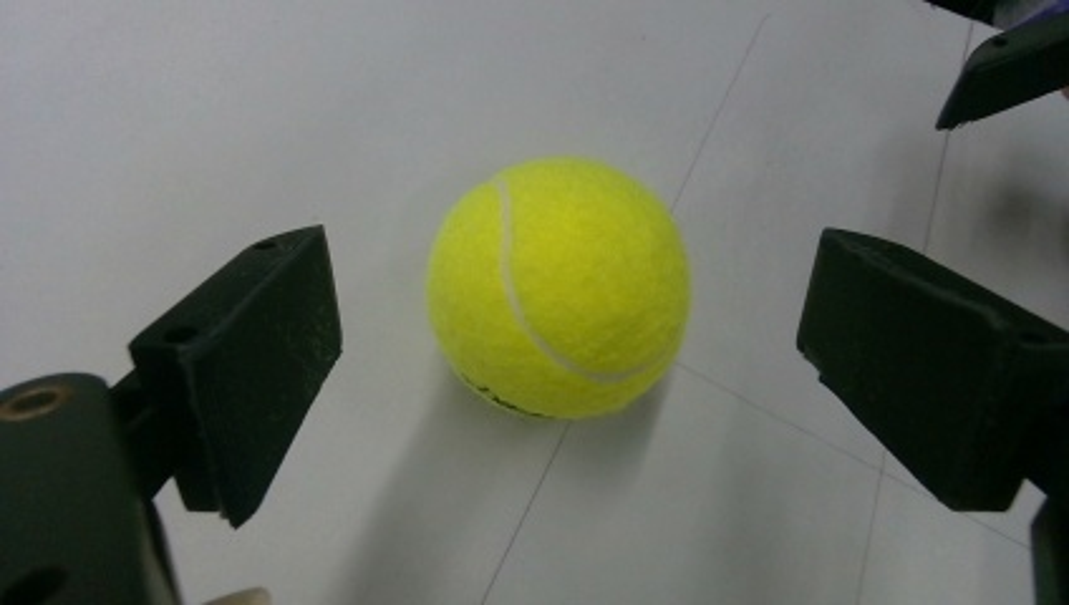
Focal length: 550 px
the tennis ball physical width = 5.9 cm.
